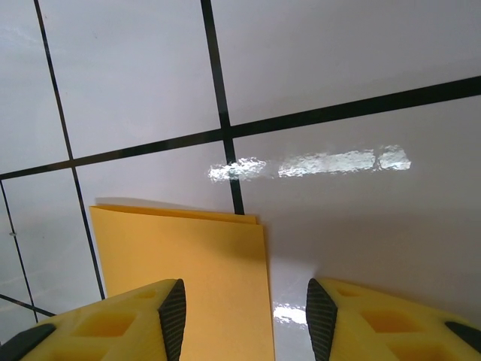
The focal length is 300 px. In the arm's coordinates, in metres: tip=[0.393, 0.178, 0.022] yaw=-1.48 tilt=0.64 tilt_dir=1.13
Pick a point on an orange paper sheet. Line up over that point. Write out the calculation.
Orange paper sheet: at (214, 251)
Spot straight below the gripper: (263, 279)
Gap right in the picture ≈ -0.020 m
Gap up in the picture ≈ 0.007 m
Picture right, in the arm's axes = (cos(yaw), sin(yaw)) = (cos(-1.48), sin(-1.48)) = (0.091, -0.996)
Picture up, in the arm's axes = (-sin(yaw), cos(yaw)) = (0.996, 0.091)
Move = gap right × picture right + gap up × picture up = -0.020 × (0.091, -0.996) + 0.007 × (0.996, 0.091) = (0.005, 0.021) m
New position = tip + move = (0.393, 0.178) + (0.005, 0.021) = (0.398, 0.199) m
Length of the move = √(0.005² + 0.021²) = 0.022 m
Lined up already (within 0.02 m)? 0.022 ≥ 0.02, so no
